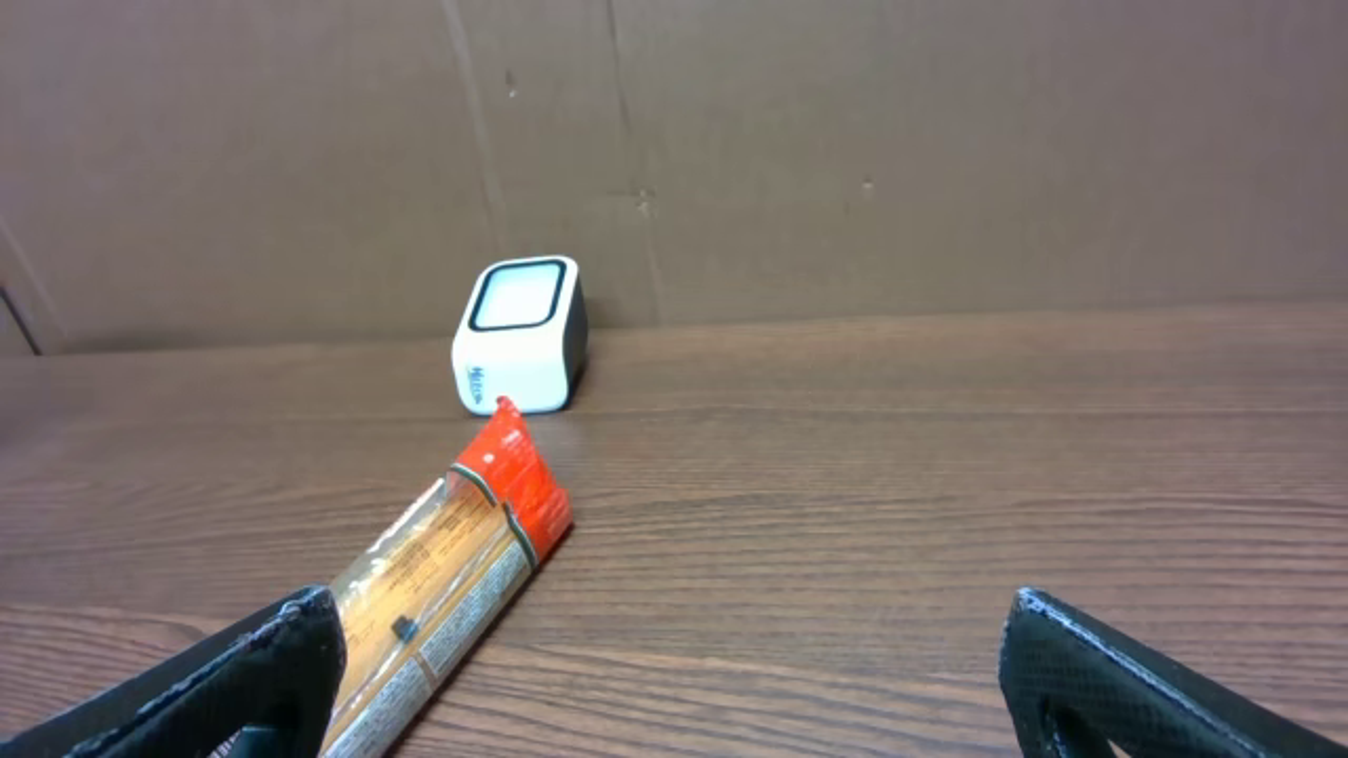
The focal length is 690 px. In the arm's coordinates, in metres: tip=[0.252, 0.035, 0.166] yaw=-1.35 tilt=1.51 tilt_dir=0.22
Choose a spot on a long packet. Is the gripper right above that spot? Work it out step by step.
Long packet: pixel (428, 586)
Spot straight below the gripper: below the image
Error right in the image ≈ -0.124 m
Error up in the image ≈ 0.153 m
Image right, in the arm's axes = (cos(yaw), sin(yaw)) = (cos(-1.35), sin(-1.35)) = (0.219, -0.976)
Image up, in the arm's axes = (-sin(yaw), cos(yaw)) = (0.976, 0.219)
Move = error right · image right + error up · image up = -0.124 · (0.219, -0.976) + 0.153 · (0.976, 0.219) = (0.122, 0.155) m
New position = tip + move = (0.252, 0.035) + (0.122, 0.155) = (0.374, 0.190) m
Distance to move = √(0.122² + 0.155²) = 0.197 m
Lined up (within 0.02 m)? 0.197 ≥ 0.02, so no
